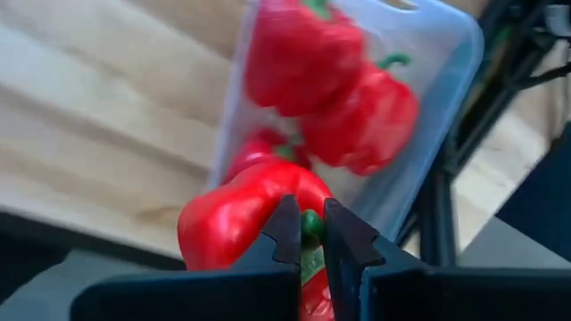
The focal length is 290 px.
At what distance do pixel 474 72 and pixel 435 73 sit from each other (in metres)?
0.030

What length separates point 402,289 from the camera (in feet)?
0.145

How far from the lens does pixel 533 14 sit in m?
0.229

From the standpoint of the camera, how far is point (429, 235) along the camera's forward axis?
21.0 cm

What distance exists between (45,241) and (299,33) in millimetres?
265

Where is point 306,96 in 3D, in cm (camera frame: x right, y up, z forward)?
(0.9, 3.8, 17.2)

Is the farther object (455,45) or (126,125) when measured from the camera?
(455,45)

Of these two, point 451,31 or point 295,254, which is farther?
point 451,31

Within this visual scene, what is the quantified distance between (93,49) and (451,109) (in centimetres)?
28.0

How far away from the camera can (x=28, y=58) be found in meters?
0.192

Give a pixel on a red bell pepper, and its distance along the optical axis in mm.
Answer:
(237, 218), 99 mm

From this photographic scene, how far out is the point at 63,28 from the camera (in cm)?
19.0

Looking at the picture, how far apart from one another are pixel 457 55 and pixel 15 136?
357 millimetres

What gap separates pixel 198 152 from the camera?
24.1 centimetres

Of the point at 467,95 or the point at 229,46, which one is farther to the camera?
the point at 467,95

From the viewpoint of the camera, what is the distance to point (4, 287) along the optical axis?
245 mm

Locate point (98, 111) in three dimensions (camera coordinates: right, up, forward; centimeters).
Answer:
(-14.3, 3.7, 21.3)

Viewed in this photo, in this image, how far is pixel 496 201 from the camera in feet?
1.120
